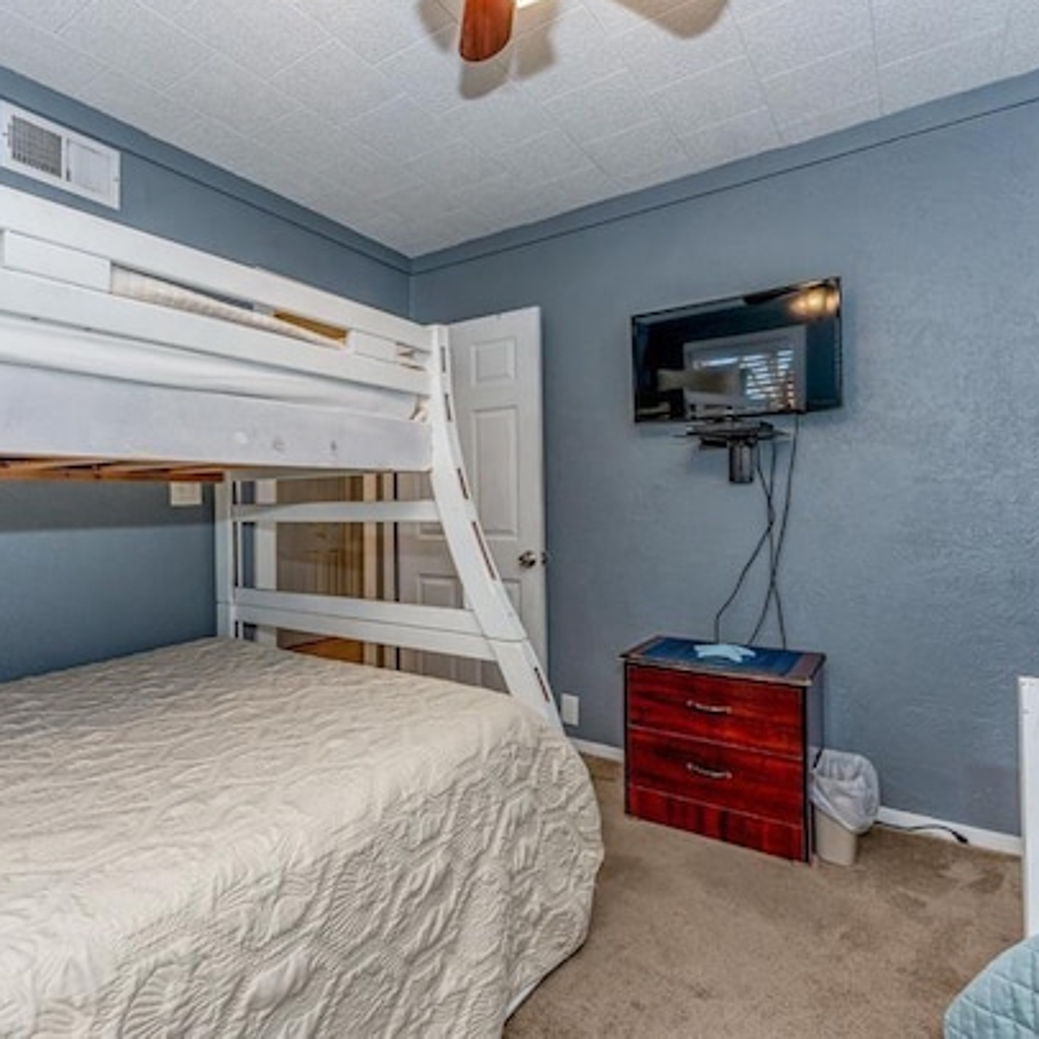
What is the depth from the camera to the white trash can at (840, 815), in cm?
213.1
